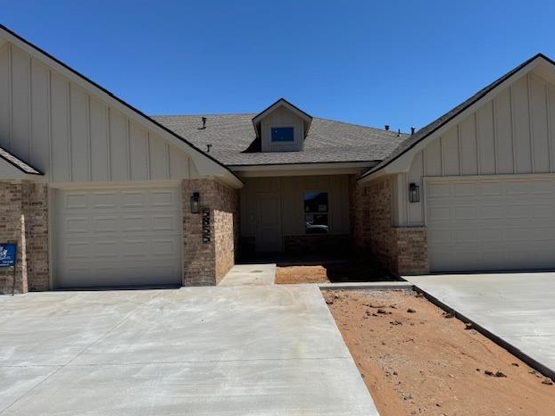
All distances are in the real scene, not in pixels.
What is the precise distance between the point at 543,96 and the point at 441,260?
4.89 metres

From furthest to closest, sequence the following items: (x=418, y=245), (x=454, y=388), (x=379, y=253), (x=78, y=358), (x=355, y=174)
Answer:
(x=355, y=174) > (x=379, y=253) > (x=418, y=245) > (x=78, y=358) > (x=454, y=388)

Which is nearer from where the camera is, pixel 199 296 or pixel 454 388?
pixel 454 388

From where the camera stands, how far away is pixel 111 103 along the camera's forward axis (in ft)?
28.7

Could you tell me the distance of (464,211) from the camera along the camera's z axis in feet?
32.4

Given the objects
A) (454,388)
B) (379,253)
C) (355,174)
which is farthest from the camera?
(355,174)

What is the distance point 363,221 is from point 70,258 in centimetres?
894

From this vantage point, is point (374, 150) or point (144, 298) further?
point (374, 150)

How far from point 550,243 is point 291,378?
911 cm

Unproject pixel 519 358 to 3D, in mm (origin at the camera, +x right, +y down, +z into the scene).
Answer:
(2855, 1772, 4456)

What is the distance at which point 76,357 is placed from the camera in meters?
4.74

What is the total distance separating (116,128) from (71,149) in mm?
1197

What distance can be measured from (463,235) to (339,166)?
4.18 metres

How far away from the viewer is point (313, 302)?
23.6ft

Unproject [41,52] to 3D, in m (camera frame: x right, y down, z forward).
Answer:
(-5.45, -3.60, 8.78)

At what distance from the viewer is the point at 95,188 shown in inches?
363

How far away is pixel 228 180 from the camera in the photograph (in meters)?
11.0

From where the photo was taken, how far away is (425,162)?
970 cm

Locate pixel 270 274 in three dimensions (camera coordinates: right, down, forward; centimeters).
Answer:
(-18, 182, 1038)

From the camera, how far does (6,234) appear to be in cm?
870

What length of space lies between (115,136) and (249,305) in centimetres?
513

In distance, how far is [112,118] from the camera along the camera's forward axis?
8909 millimetres

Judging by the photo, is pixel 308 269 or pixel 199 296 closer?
pixel 199 296
